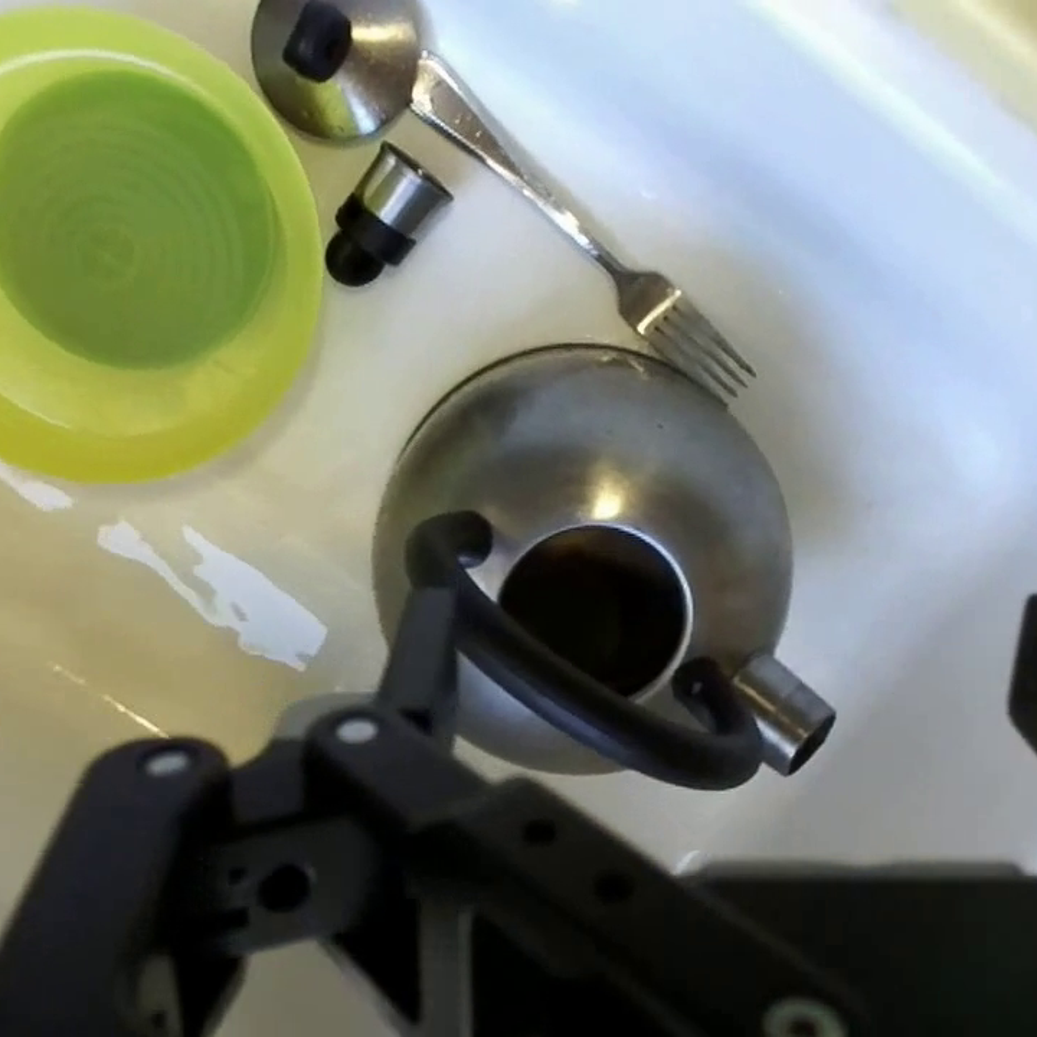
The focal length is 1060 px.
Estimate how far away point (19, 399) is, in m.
0.443
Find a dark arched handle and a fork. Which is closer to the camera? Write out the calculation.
Dark arched handle: at (694, 758), depth ≈ 32.1 cm
Fork: at (663, 314), depth ≈ 49.2 cm
Comparison: 32.1 < 49.2
Answer: dark arched handle
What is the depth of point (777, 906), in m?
0.091
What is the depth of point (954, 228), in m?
0.471
